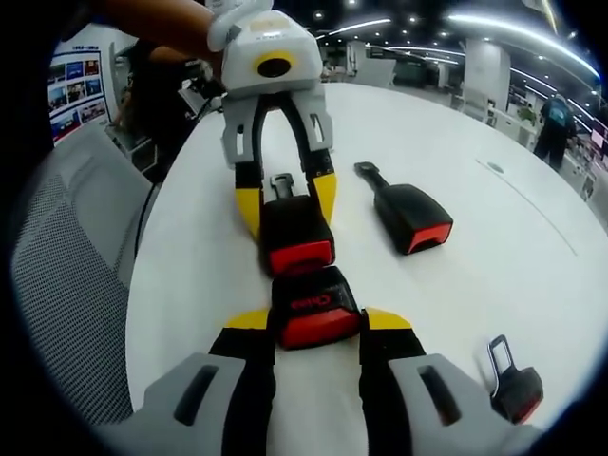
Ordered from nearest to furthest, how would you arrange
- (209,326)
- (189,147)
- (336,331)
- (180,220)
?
(336,331) → (209,326) → (180,220) → (189,147)

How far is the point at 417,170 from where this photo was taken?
25.4 cm

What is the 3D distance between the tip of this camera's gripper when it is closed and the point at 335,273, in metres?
0.033

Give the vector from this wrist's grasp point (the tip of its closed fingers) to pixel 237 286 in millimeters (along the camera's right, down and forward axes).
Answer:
(-62, -13, 24)

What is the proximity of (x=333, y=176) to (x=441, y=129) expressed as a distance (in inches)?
18.25

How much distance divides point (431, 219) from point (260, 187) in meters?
0.144

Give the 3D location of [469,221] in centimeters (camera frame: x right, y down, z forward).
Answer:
(17.9, -0.4, 17.5)

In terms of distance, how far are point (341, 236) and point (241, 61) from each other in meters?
0.159

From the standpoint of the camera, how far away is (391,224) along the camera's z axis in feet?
0.560

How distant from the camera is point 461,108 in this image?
83.32 inches

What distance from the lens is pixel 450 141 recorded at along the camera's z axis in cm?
35.1

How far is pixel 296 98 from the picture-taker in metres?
0.148

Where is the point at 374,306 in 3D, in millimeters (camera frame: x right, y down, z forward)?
(45, 57, 129)

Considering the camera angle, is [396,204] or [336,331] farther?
[396,204]

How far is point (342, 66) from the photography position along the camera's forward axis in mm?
4280

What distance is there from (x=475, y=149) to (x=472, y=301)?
0.405 meters

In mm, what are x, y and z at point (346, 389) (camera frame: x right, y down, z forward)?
(21, 99, 89)

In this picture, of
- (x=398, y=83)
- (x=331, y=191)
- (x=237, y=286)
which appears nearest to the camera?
(x=237, y=286)

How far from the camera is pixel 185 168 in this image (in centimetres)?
33.8

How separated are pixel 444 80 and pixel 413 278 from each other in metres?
5.963

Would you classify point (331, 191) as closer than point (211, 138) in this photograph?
Yes

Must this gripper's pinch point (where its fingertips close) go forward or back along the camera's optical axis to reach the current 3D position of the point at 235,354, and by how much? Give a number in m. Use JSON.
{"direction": "back", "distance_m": 0.063}

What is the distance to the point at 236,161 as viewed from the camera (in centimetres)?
15.3

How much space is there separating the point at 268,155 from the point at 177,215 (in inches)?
6.98

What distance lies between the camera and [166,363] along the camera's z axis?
9.7cm

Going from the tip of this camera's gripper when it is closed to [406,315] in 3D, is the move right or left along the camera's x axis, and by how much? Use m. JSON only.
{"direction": "right", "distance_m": 0.063}
